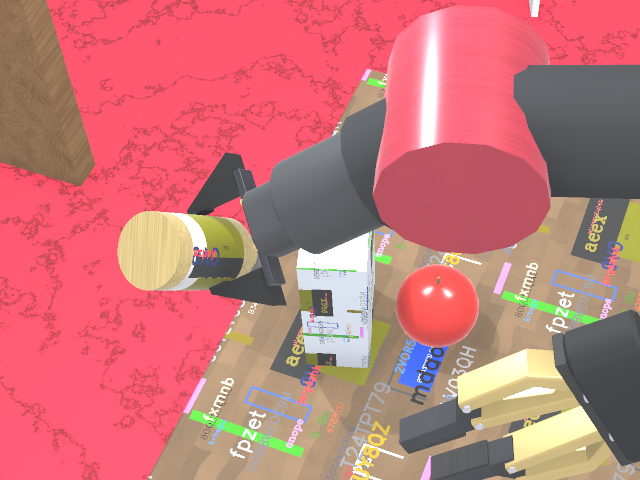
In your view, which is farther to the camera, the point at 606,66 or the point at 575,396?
the point at 606,66

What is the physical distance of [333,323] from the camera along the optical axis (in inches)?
42.82

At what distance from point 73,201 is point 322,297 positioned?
138.9cm

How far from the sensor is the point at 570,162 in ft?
2.363

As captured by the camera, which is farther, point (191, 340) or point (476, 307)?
point (191, 340)

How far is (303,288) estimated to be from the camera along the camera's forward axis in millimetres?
1047

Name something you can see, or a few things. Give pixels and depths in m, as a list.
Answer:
- bottle [184,251]: 0.813 m

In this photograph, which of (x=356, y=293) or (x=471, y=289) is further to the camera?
(x=471, y=289)

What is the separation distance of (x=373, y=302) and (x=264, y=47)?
1500 millimetres

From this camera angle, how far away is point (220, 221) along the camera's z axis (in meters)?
0.870

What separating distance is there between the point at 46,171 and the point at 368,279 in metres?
1.448

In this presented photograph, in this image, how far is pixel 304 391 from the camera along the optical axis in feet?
3.717

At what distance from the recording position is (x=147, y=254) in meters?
0.823

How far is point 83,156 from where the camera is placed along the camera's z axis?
2.342 metres

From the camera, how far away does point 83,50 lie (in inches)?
102.75

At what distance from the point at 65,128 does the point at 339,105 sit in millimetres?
572

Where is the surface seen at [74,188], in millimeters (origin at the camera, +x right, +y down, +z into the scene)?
(-488, -102, 2371)

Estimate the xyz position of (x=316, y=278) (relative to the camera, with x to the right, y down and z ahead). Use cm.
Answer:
(-0.3, 3.3, 103.3)
